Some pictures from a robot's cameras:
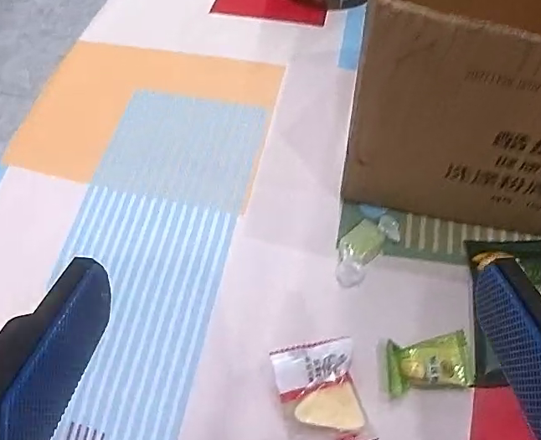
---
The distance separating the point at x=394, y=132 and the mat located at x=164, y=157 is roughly 158 millimetres.
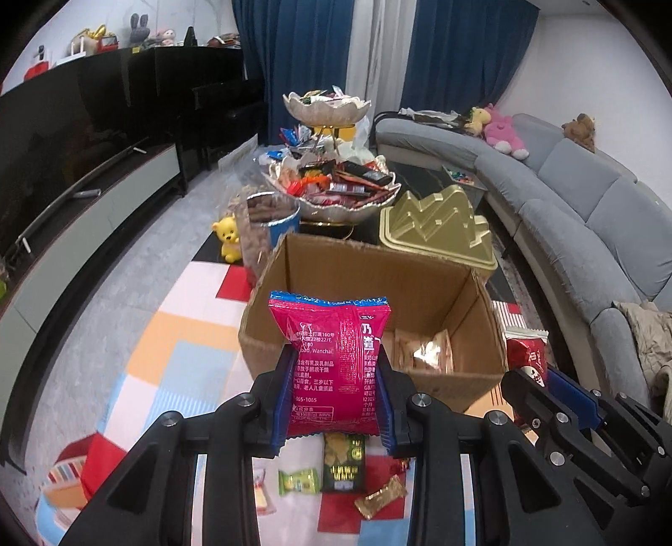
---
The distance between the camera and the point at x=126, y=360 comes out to 665 millimetres.
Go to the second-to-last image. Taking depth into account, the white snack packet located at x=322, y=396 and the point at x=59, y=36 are 1008 millimetres apart.
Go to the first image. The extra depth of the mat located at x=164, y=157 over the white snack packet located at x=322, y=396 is 84 millimetres.
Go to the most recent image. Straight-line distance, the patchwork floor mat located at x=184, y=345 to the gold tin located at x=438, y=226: 422 millimetres.
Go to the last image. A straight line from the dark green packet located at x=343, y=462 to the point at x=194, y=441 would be 241 millimetres long.
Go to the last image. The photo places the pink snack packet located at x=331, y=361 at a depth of 96 millimetres.
